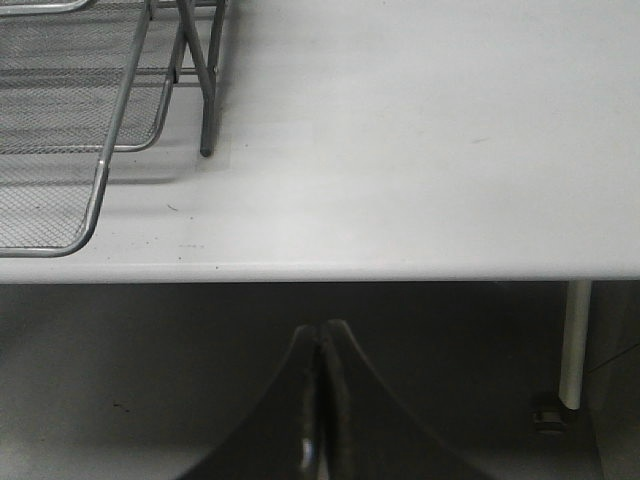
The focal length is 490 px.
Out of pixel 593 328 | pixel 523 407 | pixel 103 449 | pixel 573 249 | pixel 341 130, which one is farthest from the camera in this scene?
pixel 103 449

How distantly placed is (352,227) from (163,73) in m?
0.248

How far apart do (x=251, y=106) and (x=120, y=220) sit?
0.533 ft

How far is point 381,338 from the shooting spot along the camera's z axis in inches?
38.40

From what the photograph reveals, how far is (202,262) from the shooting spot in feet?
1.306

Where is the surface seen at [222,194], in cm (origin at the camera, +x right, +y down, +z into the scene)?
(-8.2, -3.0, 42.9)

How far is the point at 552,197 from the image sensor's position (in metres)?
0.407

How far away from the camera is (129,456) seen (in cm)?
97.4

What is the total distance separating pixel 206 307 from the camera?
0.914 metres

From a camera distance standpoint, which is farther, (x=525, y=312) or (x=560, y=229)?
(x=525, y=312)

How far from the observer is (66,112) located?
0.480 m

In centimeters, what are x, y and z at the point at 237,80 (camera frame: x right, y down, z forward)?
(-8.0, -14.9, 49.7)

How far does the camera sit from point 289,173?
1.432ft

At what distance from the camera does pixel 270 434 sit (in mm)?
70

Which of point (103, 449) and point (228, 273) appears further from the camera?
point (103, 449)

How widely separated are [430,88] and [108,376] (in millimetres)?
886

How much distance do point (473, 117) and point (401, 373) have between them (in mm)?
627

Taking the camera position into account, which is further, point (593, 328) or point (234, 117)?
point (593, 328)

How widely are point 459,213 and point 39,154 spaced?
38.5 cm

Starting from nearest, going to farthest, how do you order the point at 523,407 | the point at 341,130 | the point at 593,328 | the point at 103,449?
the point at 341,130
the point at 593,328
the point at 523,407
the point at 103,449

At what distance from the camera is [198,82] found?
0.497 m

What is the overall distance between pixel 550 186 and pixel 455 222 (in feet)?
0.288

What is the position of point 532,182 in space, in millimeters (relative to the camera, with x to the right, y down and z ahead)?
(181, -39, 416)
